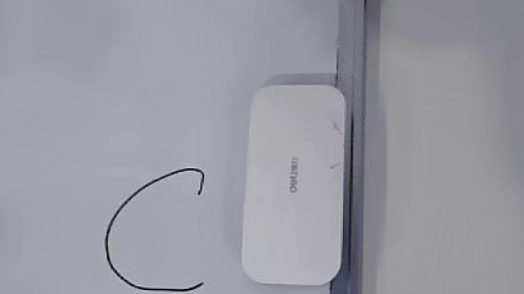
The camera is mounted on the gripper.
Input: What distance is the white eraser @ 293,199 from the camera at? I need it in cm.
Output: 38.7 cm
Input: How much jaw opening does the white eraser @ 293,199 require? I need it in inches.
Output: 2.3 in
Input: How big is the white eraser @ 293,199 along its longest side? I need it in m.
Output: 0.129 m
